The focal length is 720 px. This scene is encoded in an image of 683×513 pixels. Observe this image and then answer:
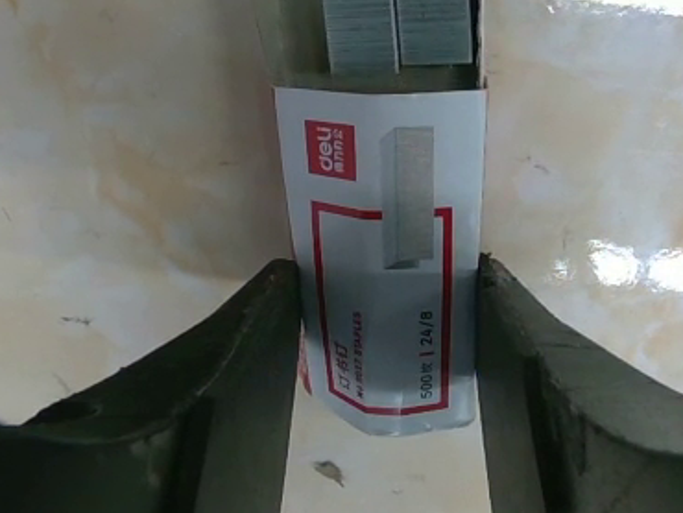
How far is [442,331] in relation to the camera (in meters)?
0.138

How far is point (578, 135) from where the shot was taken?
5.30 inches

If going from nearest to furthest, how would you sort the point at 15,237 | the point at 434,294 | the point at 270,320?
the point at 270,320, the point at 434,294, the point at 15,237

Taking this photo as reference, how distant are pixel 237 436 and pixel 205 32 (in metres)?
0.076

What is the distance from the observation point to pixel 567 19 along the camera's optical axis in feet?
0.408

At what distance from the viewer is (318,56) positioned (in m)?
0.129

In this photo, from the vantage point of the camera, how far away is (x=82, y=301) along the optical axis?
0.164m

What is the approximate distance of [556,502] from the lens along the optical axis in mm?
76

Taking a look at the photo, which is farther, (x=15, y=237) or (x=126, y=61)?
(x=15, y=237)

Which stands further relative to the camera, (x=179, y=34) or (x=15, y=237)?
(x=15, y=237)

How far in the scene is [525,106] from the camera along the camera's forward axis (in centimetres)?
13.3

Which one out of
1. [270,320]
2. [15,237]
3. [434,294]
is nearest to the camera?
[270,320]

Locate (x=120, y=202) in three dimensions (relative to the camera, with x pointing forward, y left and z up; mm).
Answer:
(151, 46, 12)

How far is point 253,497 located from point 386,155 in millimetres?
56

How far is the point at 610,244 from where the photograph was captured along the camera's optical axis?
0.476ft

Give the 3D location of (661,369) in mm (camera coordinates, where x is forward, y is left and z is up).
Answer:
(158, -71, -25)

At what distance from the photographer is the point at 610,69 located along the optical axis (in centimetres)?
12.8

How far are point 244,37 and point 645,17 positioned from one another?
7.3 centimetres

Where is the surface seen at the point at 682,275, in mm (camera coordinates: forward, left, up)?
(147, -71, -4)

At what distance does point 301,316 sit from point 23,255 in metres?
0.064

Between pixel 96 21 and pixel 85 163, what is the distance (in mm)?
29

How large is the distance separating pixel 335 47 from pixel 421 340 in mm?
57

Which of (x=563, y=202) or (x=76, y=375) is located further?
(x=76, y=375)
